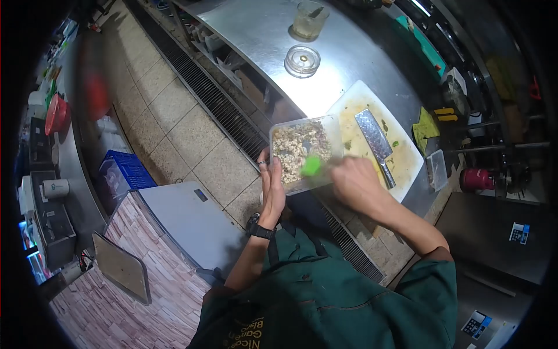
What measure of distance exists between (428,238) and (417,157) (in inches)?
19.30

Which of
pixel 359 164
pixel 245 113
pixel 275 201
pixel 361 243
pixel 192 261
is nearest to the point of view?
pixel 359 164

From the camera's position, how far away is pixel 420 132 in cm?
58.0

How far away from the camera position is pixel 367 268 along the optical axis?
143.7 centimetres

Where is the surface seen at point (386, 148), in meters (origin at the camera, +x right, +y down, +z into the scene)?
(0.346, -0.091, 0.565)

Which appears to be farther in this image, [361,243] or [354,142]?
[361,243]

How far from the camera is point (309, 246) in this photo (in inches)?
18.09

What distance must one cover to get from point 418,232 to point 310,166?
0.292 metres

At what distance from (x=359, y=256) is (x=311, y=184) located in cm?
138.8

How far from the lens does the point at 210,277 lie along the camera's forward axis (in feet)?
1.624

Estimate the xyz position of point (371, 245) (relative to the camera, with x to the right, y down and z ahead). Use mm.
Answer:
(763, 659, 1440)

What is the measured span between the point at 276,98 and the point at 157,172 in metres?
1.115

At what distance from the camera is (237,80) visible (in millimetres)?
1039

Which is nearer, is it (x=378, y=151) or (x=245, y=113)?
(x=378, y=151)

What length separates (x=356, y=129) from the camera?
55.4 centimetres

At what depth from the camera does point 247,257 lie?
0.343m

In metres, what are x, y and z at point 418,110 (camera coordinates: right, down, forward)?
(0.584, -0.289, 0.614)

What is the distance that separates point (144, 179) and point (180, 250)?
0.781 meters

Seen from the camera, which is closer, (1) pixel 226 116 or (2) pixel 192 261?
(2) pixel 192 261

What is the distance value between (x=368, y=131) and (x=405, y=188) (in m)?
0.282

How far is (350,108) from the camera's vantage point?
0.551m

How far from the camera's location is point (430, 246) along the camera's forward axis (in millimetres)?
242

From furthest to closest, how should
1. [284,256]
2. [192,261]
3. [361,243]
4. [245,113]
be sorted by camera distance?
[361,243] → [245,113] → [192,261] → [284,256]
